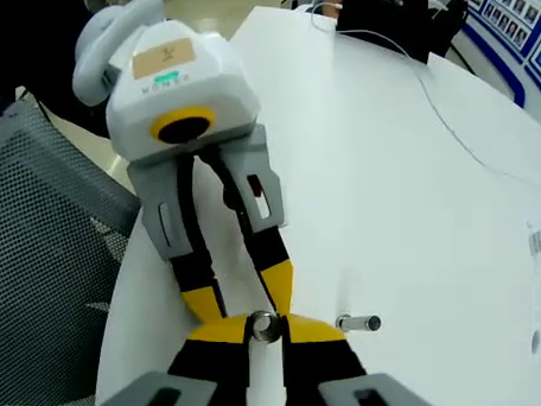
> I'd like the distance from the camera to the surface at <272, 44>. Use inches. Reply in plain English.
It's roughly 15.2 inches from the lens.
> For this image, is the camera closer to the surface at <471, 96> or not, when compared with the surface at <153, 126>? (Y/N)
N
> closer to camera: the surface at <437, 158> or the surface at <437, 213>? Reply in plain English.
Looks like the surface at <437, 213>.
> What's the range from the camera to the surface at <408, 135>? Use inches. Reply in plain English.
Roughly 12.2 inches from the viewpoint.
> What's the spatial distance between the surface at <437, 158> and the surface at <408, 135>? Use inches. Reply in plain English.
Just about 2.1 inches.
> Estimate depth: the surface at <326, 332>. Use inches. Reply in plain English.
I'd say 3.3 inches.
